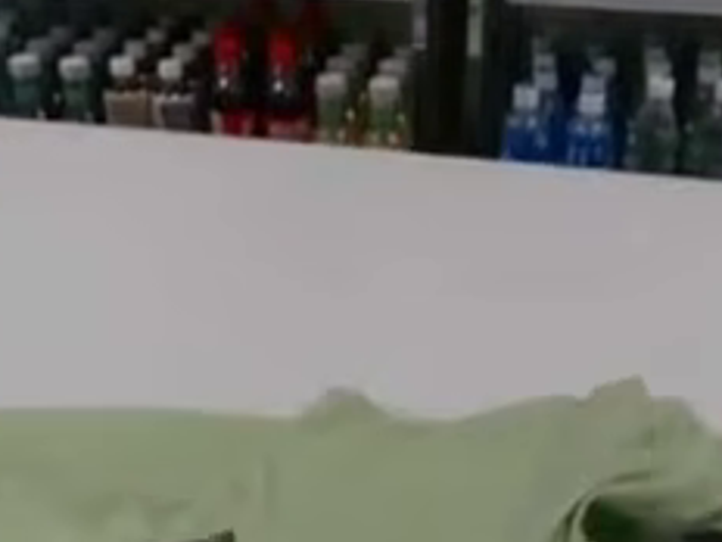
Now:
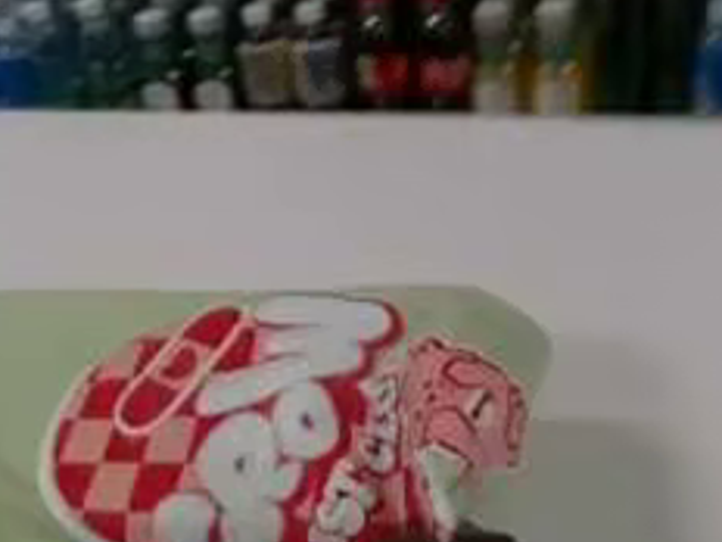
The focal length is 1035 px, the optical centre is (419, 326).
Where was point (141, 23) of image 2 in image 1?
[15, 65]
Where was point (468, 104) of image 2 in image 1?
hidden
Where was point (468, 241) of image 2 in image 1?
[218, 217]
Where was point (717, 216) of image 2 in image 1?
[396, 213]
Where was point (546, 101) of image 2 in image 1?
hidden
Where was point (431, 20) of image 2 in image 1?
[277, 86]
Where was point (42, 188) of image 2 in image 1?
out of view
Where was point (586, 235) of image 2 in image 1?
[303, 219]
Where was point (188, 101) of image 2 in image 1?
hidden
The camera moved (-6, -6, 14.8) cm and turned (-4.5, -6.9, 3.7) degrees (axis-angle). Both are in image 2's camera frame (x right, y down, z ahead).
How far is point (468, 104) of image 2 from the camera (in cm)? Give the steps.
Match in image 1: hidden, so can't triangulate
Depth by eye ≈ 123.2 cm
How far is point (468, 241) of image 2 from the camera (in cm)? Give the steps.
Match in image 1: (218, 217)
Lens distortion: small
Corrected for the turn = (218, 217) rotated by (4.5, 6.9, -3.7) degrees = (334, 146)
Shift in x = 334 - 468 = -134 px
Pixels from centre = 334 - 419 = -85 px
Depth = (focal length * move right - pixels from centre * move ahead) / shift = (1035 * (-6) - (-85) * 14.8) / (-134) = (-6210 - (-1258)) / (-134) = -4952 / (-134) = 37.0 cm
